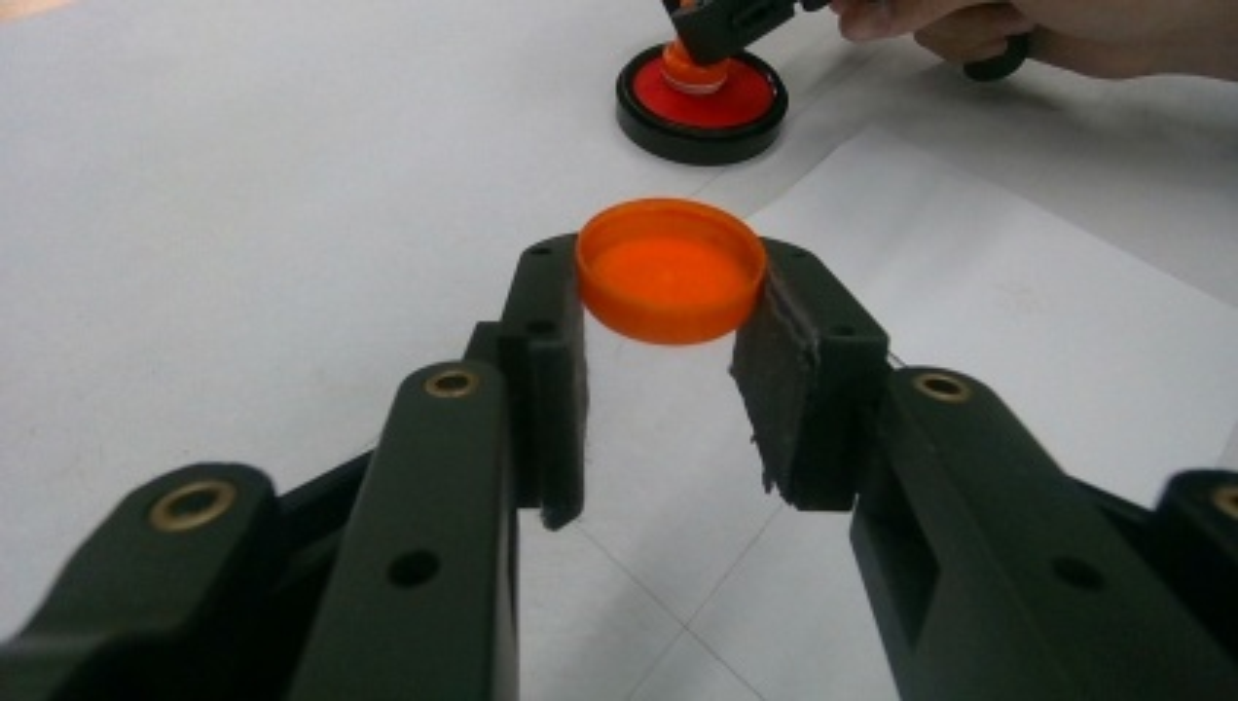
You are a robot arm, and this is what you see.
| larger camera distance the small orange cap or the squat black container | squat black container |
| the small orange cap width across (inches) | 1.2 |
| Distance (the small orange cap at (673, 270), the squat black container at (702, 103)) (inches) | 6.3 |
